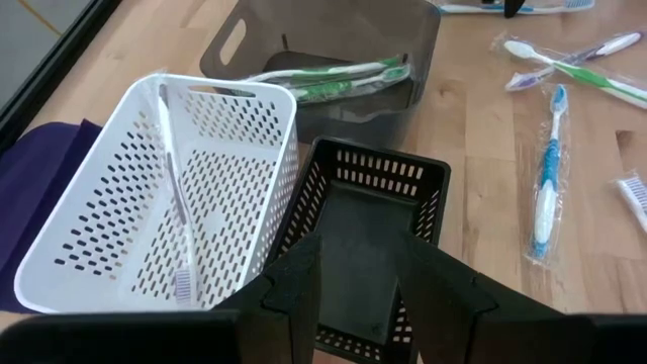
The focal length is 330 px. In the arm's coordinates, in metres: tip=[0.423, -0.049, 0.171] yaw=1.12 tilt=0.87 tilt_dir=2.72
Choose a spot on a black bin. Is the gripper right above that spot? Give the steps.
Black bin: at (369, 228)
Where the gripper would land: (347, 316)
Error right in the image: about 0.022 m
Error up in the image: about 0.073 m
Image right, in the arm's axes = (cos(yaw), sin(yaw)) = (cos(1.12), sin(1.12)) = (0.436, 0.900)
Image up, in the arm's axes = (-sin(yaw), cos(yaw)) = (-0.900, 0.436)
Move = error right * image right + error up * image up = 0.022 * (0.436, 0.900) + 0.073 * (-0.900, 0.436) = (-0.056, 0.052) m
Target = tip + move = (0.423, -0.049) + (-0.056, 0.052) = (0.367, 0.003) m
Length of the move = sqrt((-0.056)^2 + 0.052^2) = 0.076 m
Lined up (within 0.02 m)? 0.076 >= 0.02, so no
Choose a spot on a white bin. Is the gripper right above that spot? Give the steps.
White bin: at (173, 192)
Where the gripper would land: (347, 316)
Error right in the image: about -0.141 m
Error up in the image: about 0.091 m
Image right, in the arm's axes = (cos(yaw), sin(yaw)) = (cos(1.12), sin(1.12)) = (0.436, 0.900)
Image up, in the arm's axes = (-sin(yaw), cos(yaw)) = (-0.900, 0.436)
Move = error right * image right + error up * image up = -0.141 * (0.436, 0.900) + 0.091 * (-0.900, 0.436) = (-0.143, -0.087) m
Target = tip + move = (0.423, -0.049) + (-0.143, -0.087) = (0.280, -0.136) m
Length of the move = sqrt((-0.143)^2 + (-0.087)^2) = 0.167 m
Lined up (within 0.02 m)? 0.167 >= 0.02, so no
